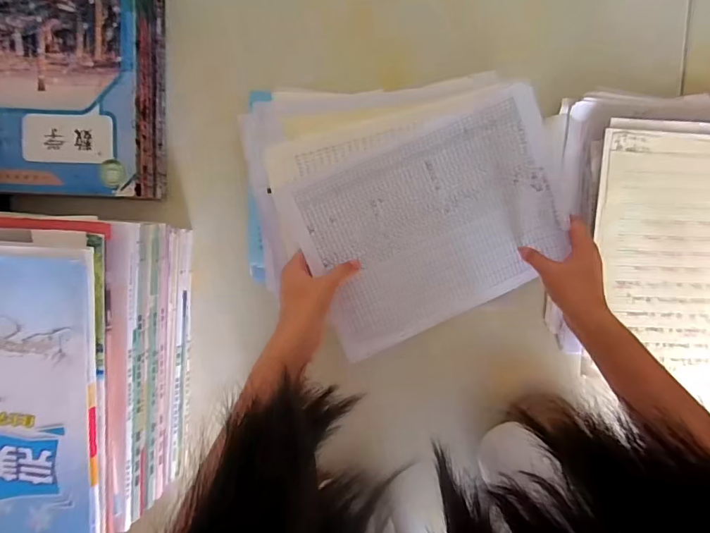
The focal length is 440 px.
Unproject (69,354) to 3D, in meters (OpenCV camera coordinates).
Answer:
(-0.244, 0.075, 0.375)

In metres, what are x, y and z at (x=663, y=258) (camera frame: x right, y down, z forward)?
(0.347, -0.009, 0.495)

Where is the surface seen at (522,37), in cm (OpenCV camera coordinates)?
(19.3, -26.4, 50.7)

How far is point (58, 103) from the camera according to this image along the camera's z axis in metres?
0.465

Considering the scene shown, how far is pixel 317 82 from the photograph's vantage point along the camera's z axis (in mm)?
525

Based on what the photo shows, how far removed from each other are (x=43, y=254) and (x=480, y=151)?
43.2 cm

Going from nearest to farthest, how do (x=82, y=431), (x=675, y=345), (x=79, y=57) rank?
(x=82, y=431) < (x=79, y=57) < (x=675, y=345)

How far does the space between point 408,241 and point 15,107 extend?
1.432 feet

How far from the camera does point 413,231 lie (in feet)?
1.597

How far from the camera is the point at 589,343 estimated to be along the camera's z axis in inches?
16.38

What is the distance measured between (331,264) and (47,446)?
307 mm

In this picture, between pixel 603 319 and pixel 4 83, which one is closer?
pixel 603 319

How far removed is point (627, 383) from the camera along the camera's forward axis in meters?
0.390

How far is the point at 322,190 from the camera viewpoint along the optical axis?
0.475 m

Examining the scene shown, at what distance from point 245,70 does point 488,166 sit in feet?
1.003

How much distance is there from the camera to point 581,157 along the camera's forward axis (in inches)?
19.76

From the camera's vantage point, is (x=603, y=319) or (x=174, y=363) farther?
(x=174, y=363)

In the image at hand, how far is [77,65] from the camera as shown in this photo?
0.460m

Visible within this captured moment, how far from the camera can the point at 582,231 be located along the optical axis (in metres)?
0.457

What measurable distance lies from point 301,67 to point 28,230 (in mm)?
330

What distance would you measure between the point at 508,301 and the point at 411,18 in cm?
35.1

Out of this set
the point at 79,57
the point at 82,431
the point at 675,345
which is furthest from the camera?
the point at 675,345
